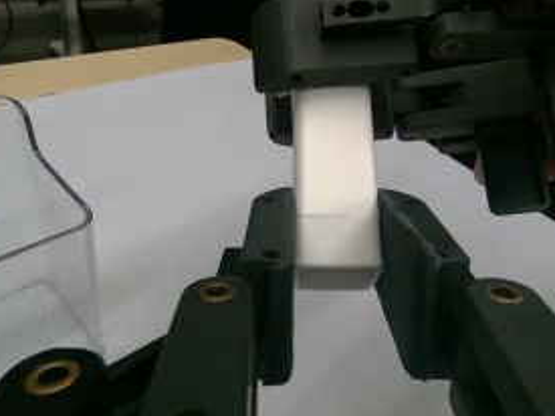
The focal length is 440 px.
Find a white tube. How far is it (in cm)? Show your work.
Location: (338, 249)
Endpoints: (295, 188), (376, 186)
Size in pixels = sqrt((376 - 295)**2 + (188 - 186)**2) = 81 px
True size ~ 1.8 cm
Depth = focal length * true size / size in pixels = 440 * 1.8 / 81 = 9.8 cm
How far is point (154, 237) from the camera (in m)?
0.258
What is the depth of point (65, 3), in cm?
144.7
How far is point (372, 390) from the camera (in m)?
0.221
